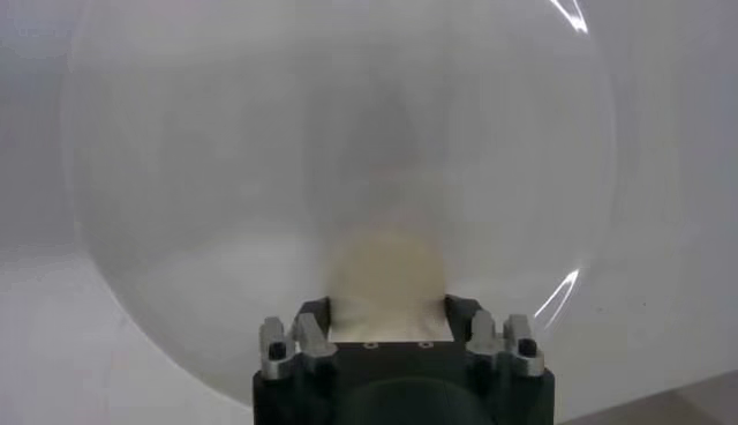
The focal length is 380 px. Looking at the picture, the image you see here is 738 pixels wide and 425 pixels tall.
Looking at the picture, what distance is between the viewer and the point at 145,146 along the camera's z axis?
0.640 ft

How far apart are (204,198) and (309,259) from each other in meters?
0.068

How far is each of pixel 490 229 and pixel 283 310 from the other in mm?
142

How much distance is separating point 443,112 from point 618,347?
0.229m

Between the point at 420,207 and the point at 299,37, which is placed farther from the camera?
the point at 420,207

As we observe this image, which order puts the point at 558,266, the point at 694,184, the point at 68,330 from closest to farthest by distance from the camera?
the point at 68,330
the point at 558,266
the point at 694,184

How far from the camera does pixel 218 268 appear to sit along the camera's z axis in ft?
0.703

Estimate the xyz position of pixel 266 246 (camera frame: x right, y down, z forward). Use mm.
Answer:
(-61, 16, 221)

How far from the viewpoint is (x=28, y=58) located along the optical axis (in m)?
0.192

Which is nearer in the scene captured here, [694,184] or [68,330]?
[68,330]

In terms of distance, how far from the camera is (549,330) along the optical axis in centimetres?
26.7

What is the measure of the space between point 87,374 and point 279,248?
12.7 cm

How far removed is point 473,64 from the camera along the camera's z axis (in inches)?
9.32

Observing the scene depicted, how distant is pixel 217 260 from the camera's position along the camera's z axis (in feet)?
0.701

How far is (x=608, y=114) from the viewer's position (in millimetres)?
252

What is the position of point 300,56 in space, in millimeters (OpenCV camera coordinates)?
(-41, -93, 215)

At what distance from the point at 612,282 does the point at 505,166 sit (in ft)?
0.426

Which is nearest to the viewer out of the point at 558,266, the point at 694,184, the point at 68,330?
the point at 68,330

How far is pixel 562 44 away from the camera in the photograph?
23.5cm

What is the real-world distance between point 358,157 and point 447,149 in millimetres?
58

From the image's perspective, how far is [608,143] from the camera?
25.5 centimetres

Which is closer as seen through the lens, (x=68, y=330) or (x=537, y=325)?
(x=68, y=330)

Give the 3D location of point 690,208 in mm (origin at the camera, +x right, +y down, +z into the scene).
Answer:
(250, -9, 295)
